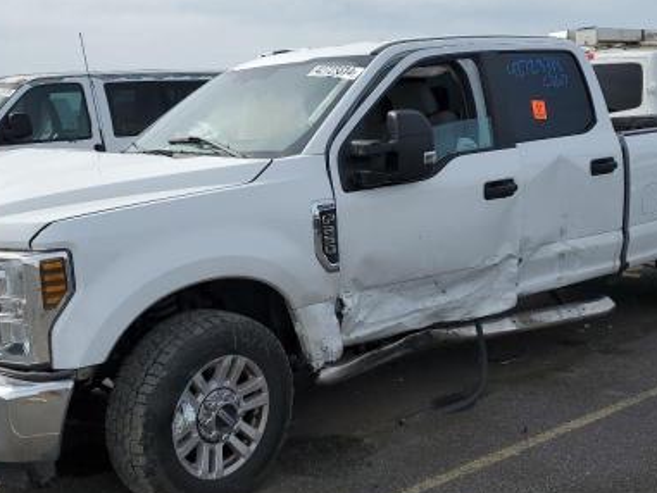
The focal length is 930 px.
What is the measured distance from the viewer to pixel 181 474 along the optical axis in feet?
12.6

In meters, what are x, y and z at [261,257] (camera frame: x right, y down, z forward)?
(-0.29, 0.05, 4.08)

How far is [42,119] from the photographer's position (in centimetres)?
923

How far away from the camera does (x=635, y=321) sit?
7.01m

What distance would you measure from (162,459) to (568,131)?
10.6 ft

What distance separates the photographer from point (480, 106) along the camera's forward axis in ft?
17.3

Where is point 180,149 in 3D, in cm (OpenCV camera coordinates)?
(-77, -51, 483)

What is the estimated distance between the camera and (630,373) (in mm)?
5756

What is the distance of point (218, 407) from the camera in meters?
3.95

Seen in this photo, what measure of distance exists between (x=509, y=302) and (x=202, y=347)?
6.92ft

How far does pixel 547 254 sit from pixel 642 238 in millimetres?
1073

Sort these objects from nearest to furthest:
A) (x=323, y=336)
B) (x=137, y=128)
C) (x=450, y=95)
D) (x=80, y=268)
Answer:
(x=80, y=268)
(x=323, y=336)
(x=450, y=95)
(x=137, y=128)

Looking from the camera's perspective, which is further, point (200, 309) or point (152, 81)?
point (152, 81)

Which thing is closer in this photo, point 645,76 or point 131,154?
point 131,154

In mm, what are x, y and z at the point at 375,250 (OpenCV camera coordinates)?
(228, 21, 4553)

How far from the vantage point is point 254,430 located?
13.5 ft

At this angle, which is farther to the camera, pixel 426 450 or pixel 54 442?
pixel 426 450

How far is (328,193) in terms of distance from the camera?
4.37 meters

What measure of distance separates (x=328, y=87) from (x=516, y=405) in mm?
2072

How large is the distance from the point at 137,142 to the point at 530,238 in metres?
2.32

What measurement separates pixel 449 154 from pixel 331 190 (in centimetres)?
91

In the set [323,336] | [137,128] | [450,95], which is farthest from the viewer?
[137,128]

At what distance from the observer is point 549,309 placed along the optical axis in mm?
5617
